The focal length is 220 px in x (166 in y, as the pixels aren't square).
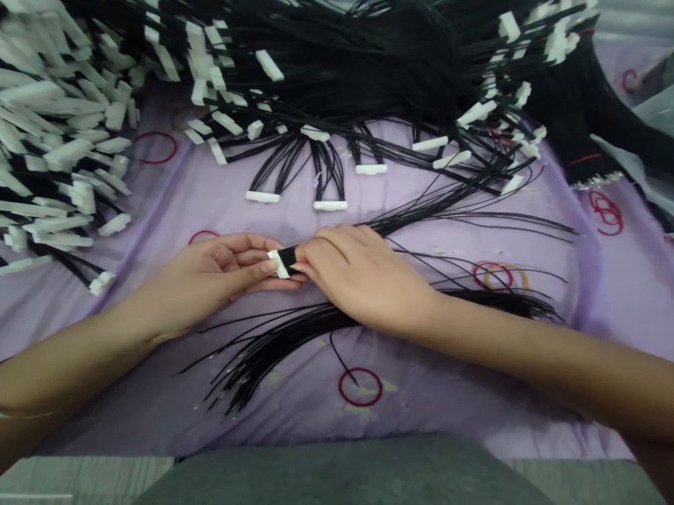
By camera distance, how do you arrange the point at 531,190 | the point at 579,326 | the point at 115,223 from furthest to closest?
the point at 531,190
the point at 579,326
the point at 115,223

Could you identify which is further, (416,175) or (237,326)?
(416,175)

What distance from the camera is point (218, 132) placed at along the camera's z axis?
0.711 feet

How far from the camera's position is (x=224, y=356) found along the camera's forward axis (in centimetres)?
17.5

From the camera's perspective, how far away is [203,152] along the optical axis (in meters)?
0.209

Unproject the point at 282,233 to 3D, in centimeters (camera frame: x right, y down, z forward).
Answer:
(-5.3, -2.4, 20.8)

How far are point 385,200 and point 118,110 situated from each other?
0.260 m

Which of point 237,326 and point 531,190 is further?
point 531,190

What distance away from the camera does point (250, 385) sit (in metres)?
0.175

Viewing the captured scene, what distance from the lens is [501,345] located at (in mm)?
152

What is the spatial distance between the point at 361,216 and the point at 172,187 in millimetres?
186

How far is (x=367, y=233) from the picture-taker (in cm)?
17.4

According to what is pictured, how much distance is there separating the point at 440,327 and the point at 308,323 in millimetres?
103

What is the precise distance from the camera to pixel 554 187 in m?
0.255

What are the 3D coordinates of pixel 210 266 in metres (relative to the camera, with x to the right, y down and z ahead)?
(-0.089, 0.013, 0.148)

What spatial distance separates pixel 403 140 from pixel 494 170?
103mm

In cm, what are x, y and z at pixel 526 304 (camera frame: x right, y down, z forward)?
(17.6, 6.4, 22.5)

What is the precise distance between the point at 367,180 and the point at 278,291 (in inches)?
6.71

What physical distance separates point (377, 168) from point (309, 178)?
7.2 centimetres

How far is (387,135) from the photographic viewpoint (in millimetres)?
244

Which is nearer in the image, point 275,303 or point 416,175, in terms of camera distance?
point 275,303

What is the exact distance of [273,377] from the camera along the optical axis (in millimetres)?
178

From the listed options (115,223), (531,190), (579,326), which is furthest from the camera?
(531,190)
